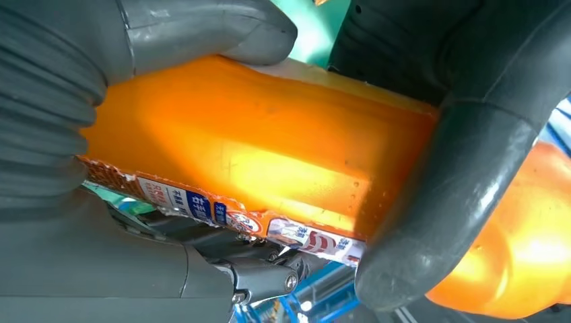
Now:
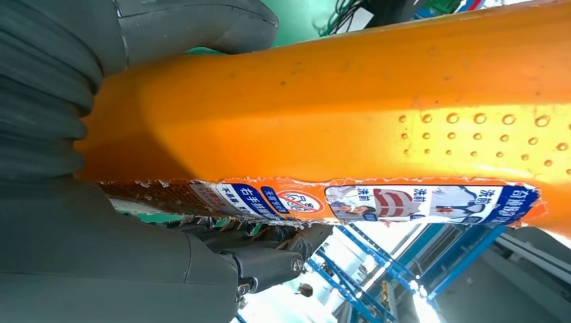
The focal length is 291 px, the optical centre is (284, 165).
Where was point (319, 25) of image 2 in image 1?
hidden
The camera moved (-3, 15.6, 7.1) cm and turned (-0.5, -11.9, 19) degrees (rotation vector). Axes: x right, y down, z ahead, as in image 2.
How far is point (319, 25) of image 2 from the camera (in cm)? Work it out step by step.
Same point in image 1: hidden, so can't triangulate
Depth ≈ 63.2 cm
